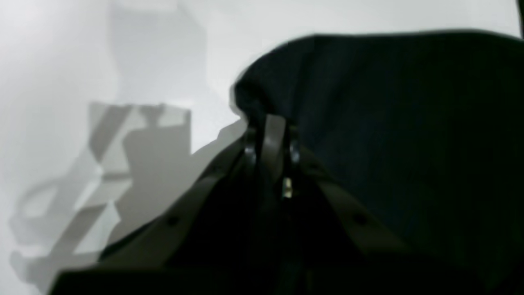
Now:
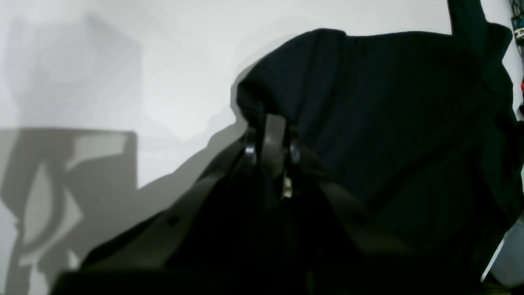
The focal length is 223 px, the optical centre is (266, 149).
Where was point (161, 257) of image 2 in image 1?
on the gripper
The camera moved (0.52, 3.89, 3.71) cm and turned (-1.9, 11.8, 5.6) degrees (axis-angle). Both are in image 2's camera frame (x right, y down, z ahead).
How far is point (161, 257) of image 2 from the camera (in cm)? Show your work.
Same point in image 1: it moves with the camera, so can't triangulate
Estimated depth ≈ 5.1 cm
